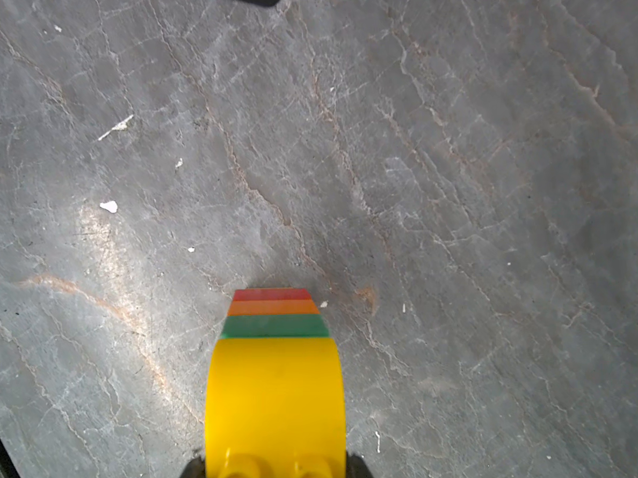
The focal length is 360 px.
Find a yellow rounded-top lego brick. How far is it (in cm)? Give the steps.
Location: (276, 420)
Edges: (206, 464), (345, 464)
Span in the image = 345 − 206 = 139 px
Real span ≈ 3.1 cm
Distance from the camera = focal length × real span ÷ span in the image = 360 × 3.1 ÷ 139 = 8.0 cm
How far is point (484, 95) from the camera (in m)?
0.216
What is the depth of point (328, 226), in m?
0.228
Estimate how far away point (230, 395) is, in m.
0.083
